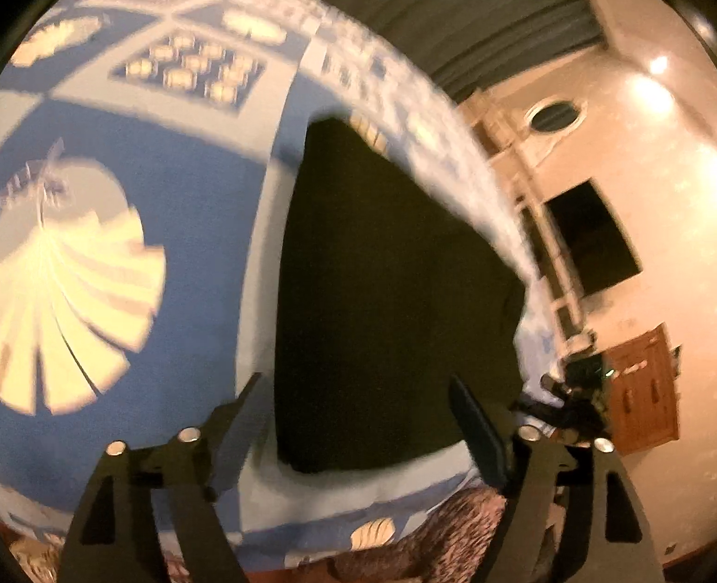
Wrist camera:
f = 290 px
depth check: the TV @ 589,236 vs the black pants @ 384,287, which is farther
The TV

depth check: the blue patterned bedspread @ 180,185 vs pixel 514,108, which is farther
Pixel 514,108

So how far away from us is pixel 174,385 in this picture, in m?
Approx. 0.113 m

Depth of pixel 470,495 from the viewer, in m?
Approx. 0.294 m

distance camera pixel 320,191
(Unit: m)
Approx. 0.180 m

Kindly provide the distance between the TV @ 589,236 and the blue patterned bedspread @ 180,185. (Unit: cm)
Approx. 224.5 cm

